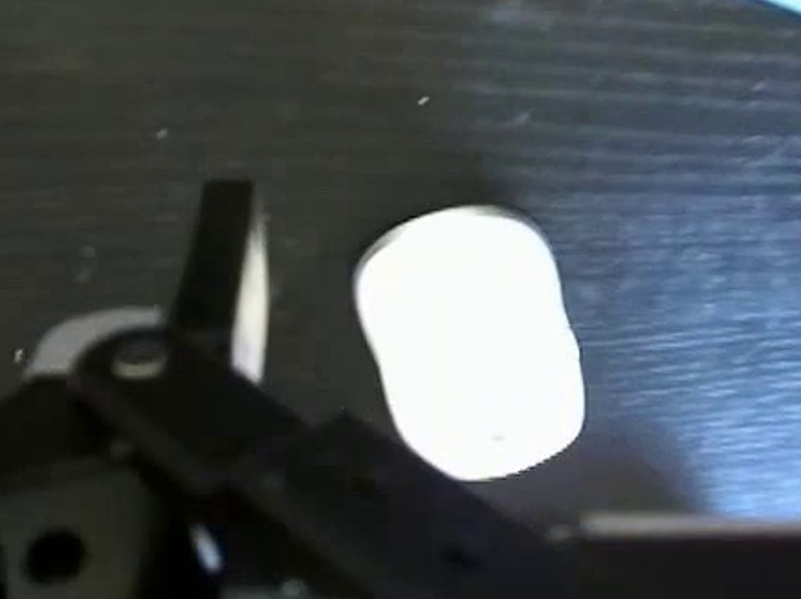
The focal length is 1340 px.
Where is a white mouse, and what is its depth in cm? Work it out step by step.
Location: (459, 279)
Endpoints: (380, 373), (564, 313)
Size in the image = √((564 - 380)² + (373 - 313)²) = 194 px
Actual size ≈ 6.1 cm
Distance from the camera = focal length · actual size / size in the image = 1340 · 6.1 / 194 = 42.1 cm
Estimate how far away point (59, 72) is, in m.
0.410
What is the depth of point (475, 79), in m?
0.418
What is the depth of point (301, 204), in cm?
42.5
